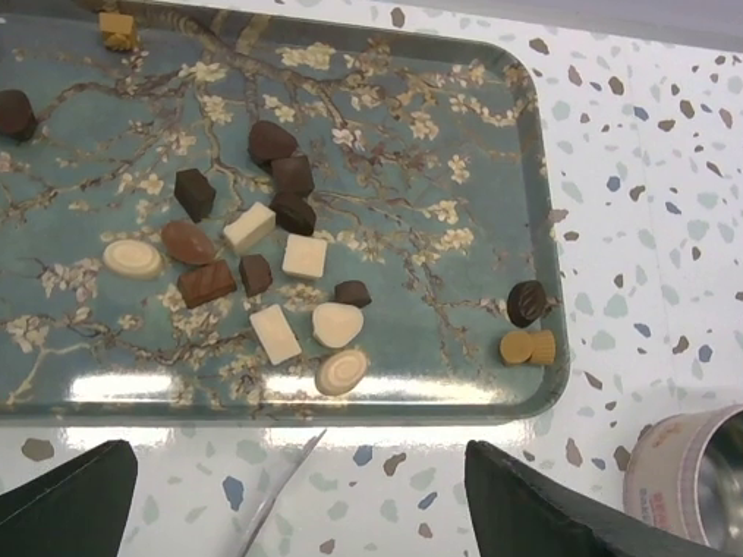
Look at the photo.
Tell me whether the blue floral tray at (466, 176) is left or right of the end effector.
Right.
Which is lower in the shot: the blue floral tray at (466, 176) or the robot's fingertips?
The robot's fingertips.
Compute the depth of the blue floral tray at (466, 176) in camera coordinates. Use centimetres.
44.4 cm.
